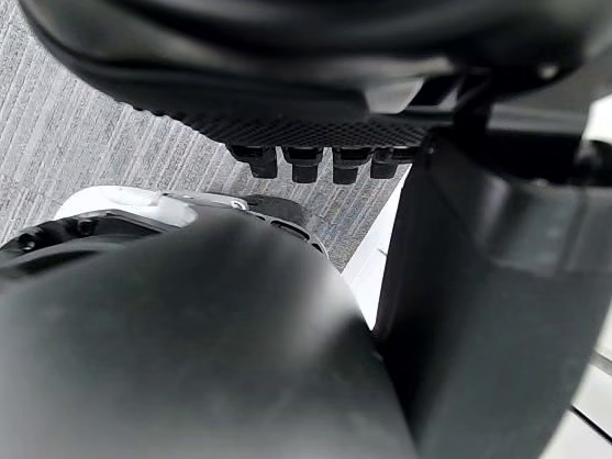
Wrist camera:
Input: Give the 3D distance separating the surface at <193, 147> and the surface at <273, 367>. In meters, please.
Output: 0.619 m.
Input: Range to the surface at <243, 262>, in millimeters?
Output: 82 mm.
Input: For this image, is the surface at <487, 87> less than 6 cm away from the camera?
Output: Yes.
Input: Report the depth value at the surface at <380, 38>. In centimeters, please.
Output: 4.4 cm.
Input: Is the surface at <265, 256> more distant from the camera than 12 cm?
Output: No.
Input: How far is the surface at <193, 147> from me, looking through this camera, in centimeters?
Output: 61.9 cm.
